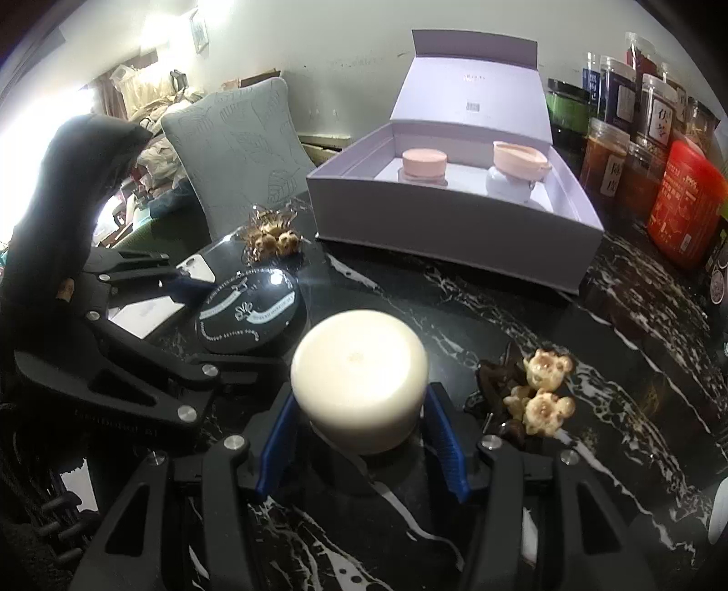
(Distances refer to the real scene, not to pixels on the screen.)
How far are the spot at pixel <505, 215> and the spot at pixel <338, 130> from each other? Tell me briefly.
Best guess: 887 mm.
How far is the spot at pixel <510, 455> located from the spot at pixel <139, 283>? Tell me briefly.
Roughly 193 mm in a straight line.
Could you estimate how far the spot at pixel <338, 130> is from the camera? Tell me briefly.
The camera is 812 mm from the spot at pixel <338, 130>.
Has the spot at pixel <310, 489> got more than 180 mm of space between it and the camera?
No.
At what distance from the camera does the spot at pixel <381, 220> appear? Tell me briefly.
Around 203 mm.
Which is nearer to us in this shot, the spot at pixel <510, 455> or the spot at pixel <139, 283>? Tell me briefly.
The closer one is the spot at pixel <510, 455>.
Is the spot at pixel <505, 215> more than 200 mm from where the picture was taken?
No.
